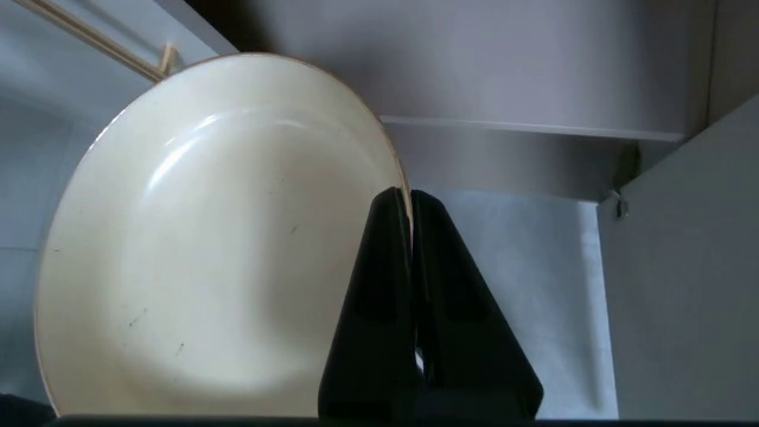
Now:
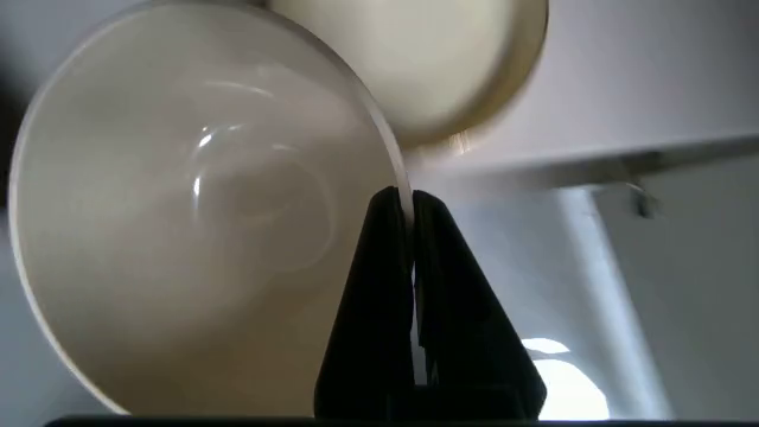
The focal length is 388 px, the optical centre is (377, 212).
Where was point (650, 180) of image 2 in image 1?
[624, 188]
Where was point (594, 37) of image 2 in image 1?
[571, 65]
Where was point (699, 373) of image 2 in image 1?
[625, 325]
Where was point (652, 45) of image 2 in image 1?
[600, 75]
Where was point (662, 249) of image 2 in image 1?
[621, 234]
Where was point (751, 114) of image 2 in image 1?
[640, 119]
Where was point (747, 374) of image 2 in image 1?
[641, 307]
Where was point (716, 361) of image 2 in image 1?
[632, 307]
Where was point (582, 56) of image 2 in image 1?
[562, 74]
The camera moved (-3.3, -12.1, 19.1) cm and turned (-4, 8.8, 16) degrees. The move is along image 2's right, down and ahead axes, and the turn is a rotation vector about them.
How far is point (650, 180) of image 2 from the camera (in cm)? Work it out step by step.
In image 1: (624, 188)
Lens distortion: small
With the camera's turn undone = (624, 188) rotated by (4, -8.8, -16) degrees = (532, 109)
Shift in x = 532 − 650 = -118 px
Pixels from centre = 532 − 377 = 155 px
Depth = (focal length × move right − pixels from centre × move ahead) / shift = (388 × (-3.3) − 155 × 19.1) / (-118) = (-1280.4 − 2960.5) / (-118) = -4240.9 / (-118) = 35.9 cm
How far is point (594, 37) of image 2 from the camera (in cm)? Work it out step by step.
In image 1: (571, 65)
Lens distortion: small
With the camera's turn undone = (571, 65) rotated by (4, -8.8, -16) degrees = (458, 3)
Shift in x = 458 − 594 = -136 px
Pixels from centre = 458 − 377 = 81 px
Depth = (focal length × move right − pixels from centre × move ahead) / shift = (388 × (-3.3) − 81 × 19.1) / (-136) = (-1280.4 − 1547.1) / (-136) = -2827.5 / (-136) = 20.8 cm
